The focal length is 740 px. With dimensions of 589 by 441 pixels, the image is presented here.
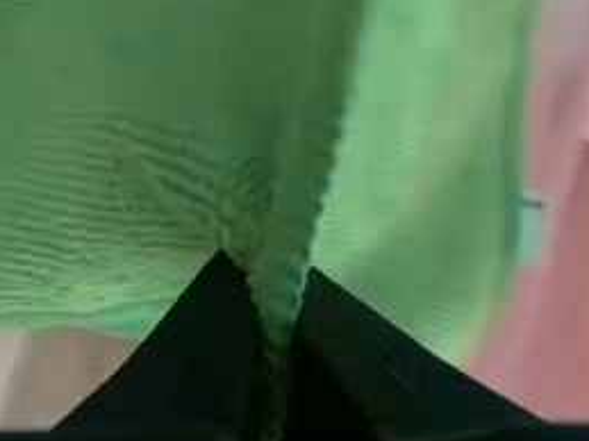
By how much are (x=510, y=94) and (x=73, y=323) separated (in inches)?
5.29

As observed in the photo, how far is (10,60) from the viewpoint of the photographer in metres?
0.15

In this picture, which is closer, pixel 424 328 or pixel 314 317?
pixel 314 317

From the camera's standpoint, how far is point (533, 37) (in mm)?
220

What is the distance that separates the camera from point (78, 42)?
0.509 ft

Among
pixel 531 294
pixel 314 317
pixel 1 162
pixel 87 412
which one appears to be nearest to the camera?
pixel 87 412

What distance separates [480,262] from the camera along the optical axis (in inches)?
8.27

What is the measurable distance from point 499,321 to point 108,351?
0.11 metres

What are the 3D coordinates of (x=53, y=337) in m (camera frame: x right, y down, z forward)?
(-0.056, 0.027, 0.166)

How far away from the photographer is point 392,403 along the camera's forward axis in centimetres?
6.5

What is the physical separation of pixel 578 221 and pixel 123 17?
147 mm

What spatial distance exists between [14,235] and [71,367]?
0.118 ft

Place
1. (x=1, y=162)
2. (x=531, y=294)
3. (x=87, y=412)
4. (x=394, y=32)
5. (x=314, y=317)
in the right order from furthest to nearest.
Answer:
1. (x=531, y=294)
2. (x=394, y=32)
3. (x=1, y=162)
4. (x=314, y=317)
5. (x=87, y=412)

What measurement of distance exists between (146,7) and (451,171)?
0.307ft

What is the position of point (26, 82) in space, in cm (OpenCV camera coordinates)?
(-5.8, -3.0, 15.2)

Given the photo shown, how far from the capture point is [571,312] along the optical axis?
0.23 m

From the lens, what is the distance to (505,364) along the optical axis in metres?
0.22

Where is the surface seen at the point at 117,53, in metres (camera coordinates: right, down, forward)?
(-0.039, -0.037, 0.157)

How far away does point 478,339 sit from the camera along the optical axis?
0.21m

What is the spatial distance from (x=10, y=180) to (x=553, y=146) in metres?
0.16

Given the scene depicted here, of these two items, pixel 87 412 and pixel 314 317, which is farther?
pixel 314 317

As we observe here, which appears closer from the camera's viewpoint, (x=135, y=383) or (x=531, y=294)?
(x=135, y=383)

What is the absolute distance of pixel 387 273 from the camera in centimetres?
19.6
